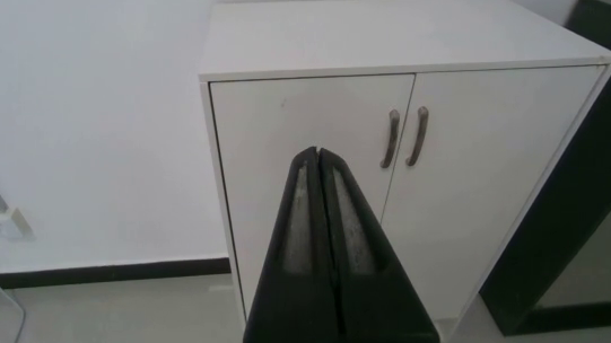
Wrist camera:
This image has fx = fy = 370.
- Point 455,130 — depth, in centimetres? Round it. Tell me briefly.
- From the lens, point 455,130 is about 45 centimetres away.
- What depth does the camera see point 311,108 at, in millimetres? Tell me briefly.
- Seen from the camera, point 311,108 lies at a depth of 405 millimetres.
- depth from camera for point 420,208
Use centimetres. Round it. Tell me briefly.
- Point 420,208 is at a depth of 54 centimetres.
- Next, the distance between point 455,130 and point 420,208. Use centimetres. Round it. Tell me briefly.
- The real-world distance between point 455,130 and point 420,208 is approximately 13 centimetres.
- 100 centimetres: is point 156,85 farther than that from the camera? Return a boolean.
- false
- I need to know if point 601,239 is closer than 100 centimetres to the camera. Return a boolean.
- true
